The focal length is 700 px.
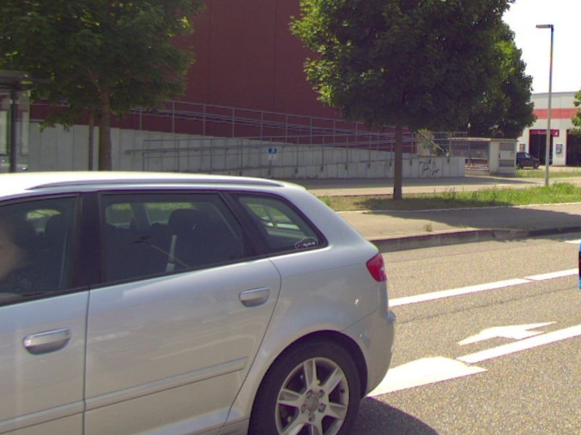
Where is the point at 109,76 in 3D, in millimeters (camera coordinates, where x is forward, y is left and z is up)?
(12418, 3092, 2370)

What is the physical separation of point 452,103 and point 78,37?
877 cm

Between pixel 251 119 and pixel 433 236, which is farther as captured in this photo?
pixel 251 119

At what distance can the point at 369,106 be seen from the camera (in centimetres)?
1633

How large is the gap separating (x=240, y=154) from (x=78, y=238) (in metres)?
23.8

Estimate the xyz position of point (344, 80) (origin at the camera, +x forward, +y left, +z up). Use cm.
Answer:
(1633, -129, 313)

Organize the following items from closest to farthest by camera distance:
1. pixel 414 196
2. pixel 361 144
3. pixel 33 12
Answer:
1. pixel 33 12
2. pixel 414 196
3. pixel 361 144

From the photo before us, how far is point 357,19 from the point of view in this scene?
16322 mm

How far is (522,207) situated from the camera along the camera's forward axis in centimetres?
1742

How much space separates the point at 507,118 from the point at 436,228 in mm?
30036

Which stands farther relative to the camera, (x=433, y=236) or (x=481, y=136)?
(x=481, y=136)

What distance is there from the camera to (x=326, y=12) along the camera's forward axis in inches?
685

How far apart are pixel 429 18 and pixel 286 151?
1279 centimetres

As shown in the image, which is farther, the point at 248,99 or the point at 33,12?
the point at 248,99

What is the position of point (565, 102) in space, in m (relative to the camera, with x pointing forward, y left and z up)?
(64.05, -26.50, 10.56)

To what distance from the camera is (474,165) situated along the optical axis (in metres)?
33.5

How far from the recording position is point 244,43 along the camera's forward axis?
28143 mm

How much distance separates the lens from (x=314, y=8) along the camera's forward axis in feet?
55.2

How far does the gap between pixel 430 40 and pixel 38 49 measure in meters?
8.23

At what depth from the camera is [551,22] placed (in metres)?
22.5

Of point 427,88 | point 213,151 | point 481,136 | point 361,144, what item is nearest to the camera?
point 427,88

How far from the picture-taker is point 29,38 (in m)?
11.5

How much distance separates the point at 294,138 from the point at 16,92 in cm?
1754
